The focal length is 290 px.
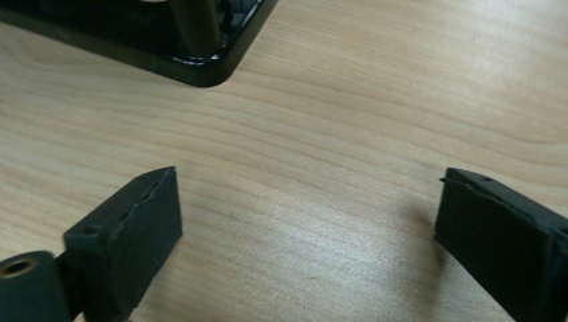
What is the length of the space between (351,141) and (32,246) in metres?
0.115

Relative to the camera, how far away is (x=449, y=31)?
144mm

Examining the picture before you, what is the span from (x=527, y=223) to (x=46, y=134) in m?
0.154

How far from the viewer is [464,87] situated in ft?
0.418

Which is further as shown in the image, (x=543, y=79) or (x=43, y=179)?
(x=543, y=79)

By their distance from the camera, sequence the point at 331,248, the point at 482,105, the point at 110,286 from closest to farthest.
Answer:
the point at 110,286, the point at 331,248, the point at 482,105

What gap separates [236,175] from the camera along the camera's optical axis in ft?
0.349

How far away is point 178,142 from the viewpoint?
113 mm

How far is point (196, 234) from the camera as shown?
0.316 ft

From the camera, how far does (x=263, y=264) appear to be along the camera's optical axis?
0.302 ft

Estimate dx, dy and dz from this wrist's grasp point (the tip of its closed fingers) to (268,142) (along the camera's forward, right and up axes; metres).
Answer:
(0.001, -0.015, 0.013)

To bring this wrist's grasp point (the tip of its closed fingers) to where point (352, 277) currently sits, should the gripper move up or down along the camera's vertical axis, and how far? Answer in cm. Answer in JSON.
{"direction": "down", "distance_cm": 3.0}

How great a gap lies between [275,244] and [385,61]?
0.097 m

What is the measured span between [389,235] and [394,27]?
0.105 m

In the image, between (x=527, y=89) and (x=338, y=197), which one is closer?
(x=338, y=197)

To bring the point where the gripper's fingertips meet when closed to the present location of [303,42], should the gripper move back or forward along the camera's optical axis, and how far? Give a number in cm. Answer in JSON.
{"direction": "forward", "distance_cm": 2.7}

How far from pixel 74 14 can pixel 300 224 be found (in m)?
0.133

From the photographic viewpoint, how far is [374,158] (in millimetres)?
110

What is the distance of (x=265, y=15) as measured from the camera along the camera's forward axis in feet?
0.467

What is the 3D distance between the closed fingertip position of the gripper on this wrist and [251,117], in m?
0.033

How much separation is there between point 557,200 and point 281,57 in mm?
121

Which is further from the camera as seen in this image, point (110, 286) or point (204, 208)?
point (204, 208)

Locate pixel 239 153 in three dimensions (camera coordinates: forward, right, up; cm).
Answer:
(11.1, -1.7, 0.3)

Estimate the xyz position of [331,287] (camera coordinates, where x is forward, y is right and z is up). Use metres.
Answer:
(0.089, 0.015, -0.039)

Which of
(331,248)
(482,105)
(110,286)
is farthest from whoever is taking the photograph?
(482,105)

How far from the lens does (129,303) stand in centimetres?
6.0

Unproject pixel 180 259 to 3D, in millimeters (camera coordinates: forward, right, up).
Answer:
(93, -33, -32)
